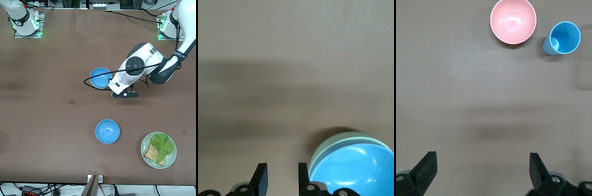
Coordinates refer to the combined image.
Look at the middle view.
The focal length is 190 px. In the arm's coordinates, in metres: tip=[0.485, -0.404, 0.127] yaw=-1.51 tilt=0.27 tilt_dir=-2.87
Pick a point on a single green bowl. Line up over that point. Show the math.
Single green bowl: pixel (332, 146)
Spot straight below the gripper: (282, 113)
Error right in the image ≈ 0.066 m
Error up in the image ≈ -0.031 m
Image right, in the arm's axes = (cos(yaw), sin(yaw)) = (cos(-1.51), sin(-1.51)) = (0.061, -0.998)
Image up, in the arm's axes = (-sin(yaw), cos(yaw)) = (0.998, 0.061)
Move = error right × image right + error up × image up = 0.066 × (0.061, -0.998) + (-0.031) × (0.998, 0.061) = (-0.027, -0.068) m
New position = tip + move = (0.485, -0.404) + (-0.027, -0.068) = (0.458, -0.472) m
Distance to move = √((-0.027)² + (-0.068)²) = 0.073 m
Lined up to begin with (within 0.02 m)? 0.073 ≥ 0.02, so no
